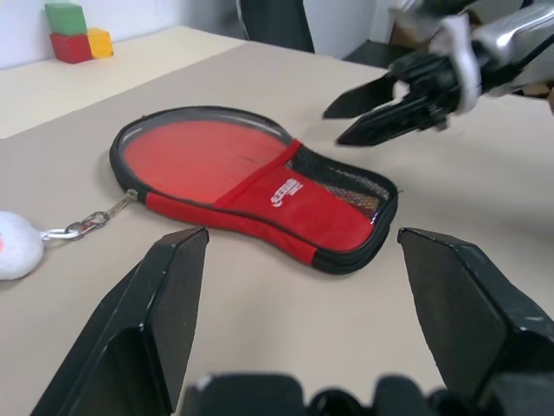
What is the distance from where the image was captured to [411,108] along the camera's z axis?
0.890ft

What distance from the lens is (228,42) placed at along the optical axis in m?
0.786

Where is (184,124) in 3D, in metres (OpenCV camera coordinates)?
(-0.107, -0.098, 0.392)

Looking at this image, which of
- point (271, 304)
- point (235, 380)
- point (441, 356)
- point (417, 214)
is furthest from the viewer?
point (417, 214)

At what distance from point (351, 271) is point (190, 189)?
15.4 centimetres

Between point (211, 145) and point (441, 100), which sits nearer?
point (441, 100)

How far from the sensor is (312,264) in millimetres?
245

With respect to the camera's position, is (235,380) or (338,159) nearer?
(235,380)

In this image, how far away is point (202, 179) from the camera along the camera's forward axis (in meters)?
0.311

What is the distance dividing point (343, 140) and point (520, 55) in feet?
0.498

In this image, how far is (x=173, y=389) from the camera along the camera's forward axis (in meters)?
0.068

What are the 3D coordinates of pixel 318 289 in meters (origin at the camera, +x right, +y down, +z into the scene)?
(0.028, 0.055, 0.237)

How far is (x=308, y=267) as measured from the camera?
253 millimetres

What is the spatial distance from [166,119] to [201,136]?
2.10 inches

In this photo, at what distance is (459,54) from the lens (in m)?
0.266

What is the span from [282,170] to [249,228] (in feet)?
0.270

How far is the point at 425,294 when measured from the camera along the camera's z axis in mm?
88
